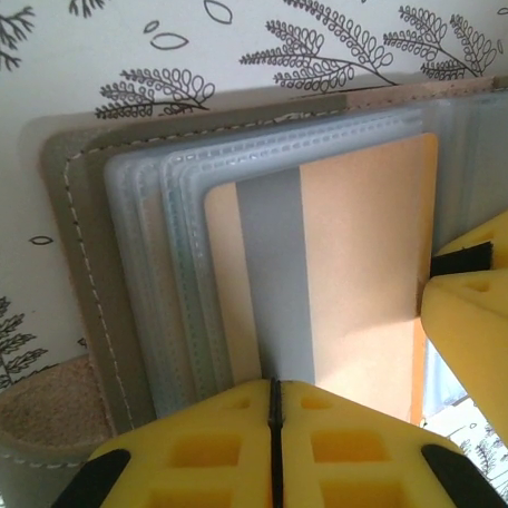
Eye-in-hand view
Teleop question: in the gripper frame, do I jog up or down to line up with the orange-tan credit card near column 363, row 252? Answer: up
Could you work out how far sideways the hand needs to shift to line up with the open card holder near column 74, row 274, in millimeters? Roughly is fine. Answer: 35mm to the left
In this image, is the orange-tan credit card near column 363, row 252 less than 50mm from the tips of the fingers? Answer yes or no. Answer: yes
